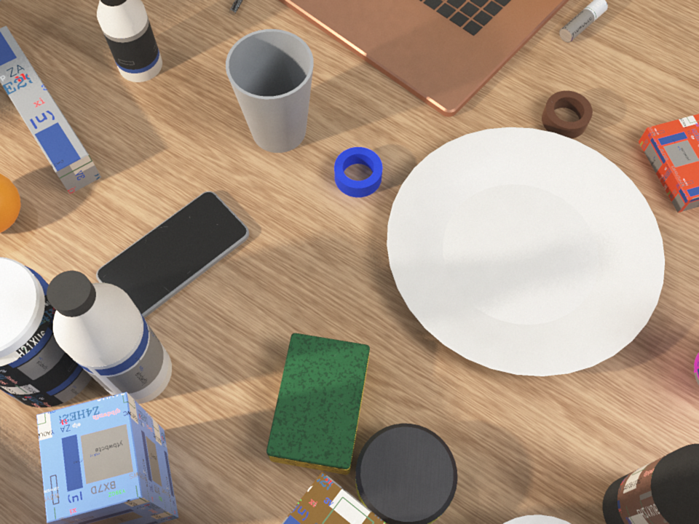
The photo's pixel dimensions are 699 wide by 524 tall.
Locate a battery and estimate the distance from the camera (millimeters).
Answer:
(582, 20), 859 millimeters

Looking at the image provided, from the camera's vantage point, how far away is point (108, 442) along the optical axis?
21.64 inches

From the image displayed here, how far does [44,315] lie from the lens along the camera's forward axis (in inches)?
23.20

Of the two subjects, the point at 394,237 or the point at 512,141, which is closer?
the point at 394,237

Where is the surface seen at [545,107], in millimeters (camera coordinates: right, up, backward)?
(208, 165, -813)

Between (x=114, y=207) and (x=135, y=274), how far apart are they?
0.09 metres

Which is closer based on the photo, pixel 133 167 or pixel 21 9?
pixel 133 167

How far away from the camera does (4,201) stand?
72.7 cm

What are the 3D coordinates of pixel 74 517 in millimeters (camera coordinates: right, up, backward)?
(-193, -180, -536)

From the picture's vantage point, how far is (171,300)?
28.92 inches

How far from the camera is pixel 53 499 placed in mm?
533

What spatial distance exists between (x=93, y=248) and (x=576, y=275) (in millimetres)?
475

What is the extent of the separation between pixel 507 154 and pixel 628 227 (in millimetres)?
140

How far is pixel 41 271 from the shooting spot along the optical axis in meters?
0.75

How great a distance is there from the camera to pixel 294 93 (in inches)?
27.79

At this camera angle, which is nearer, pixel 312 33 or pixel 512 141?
pixel 512 141

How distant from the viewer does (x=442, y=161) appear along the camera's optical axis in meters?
0.78

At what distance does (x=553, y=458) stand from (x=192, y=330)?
34.9cm
